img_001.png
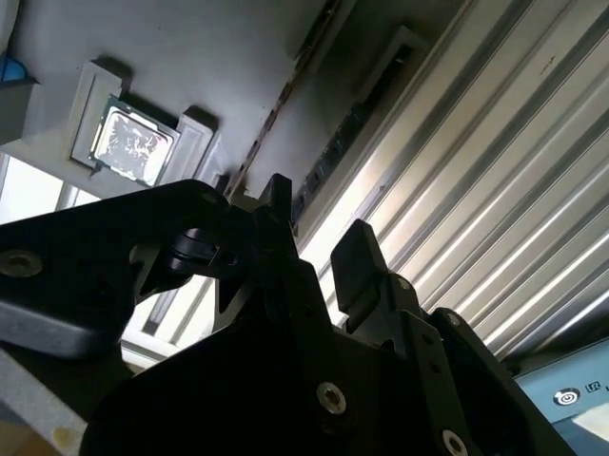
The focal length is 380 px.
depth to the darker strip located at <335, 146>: 19.5 centimetres.
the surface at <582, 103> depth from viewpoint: 19.7 centimetres.
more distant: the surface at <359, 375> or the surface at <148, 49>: The surface at <148, 49>.
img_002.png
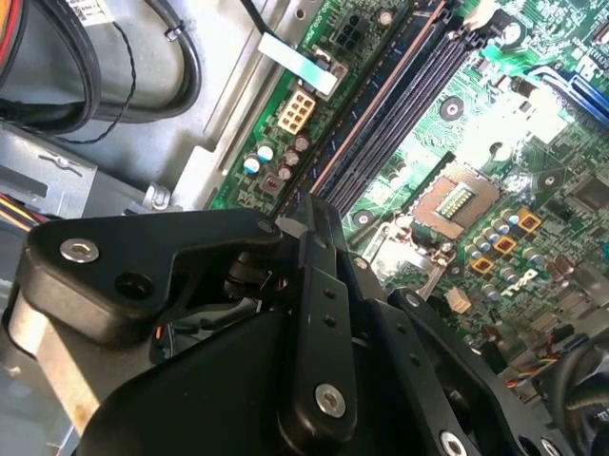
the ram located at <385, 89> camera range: 15.2 centimetres.
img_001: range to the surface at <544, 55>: 18.6 centimetres.
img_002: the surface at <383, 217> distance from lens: 22.1 centimetres.
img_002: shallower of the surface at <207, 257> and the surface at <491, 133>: The surface at <207, 257>.
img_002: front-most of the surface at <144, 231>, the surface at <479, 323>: The surface at <144, 231>.
